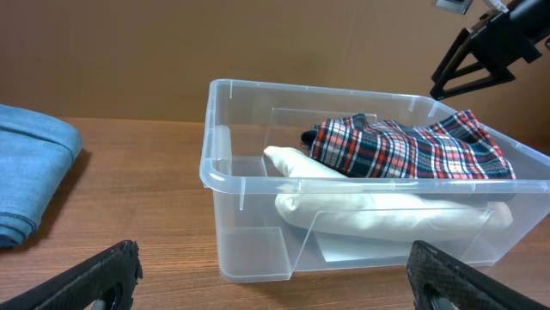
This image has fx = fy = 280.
(1) Based on the image, should the gripper go right or left to steer clear of the plaid cloth at (403, 146)?
Solution: left
(2) The plaid cloth at (403, 146) remains still. In the picture, must the cream roll at (379, 211) travel down or up to get to it?
Solution: up
(3) If the robot moves its gripper to the left, does the gripper head away from the cream roll at (379, 211)? Write 1 for yes and 0 for no.
Solution: 1
(4) Would a 100 millimeters advance of the gripper leave its fingertips short of the spot where they're even with the plaid cloth at (403, 146)? Write 1 for yes and 0 for no.
Solution: 1
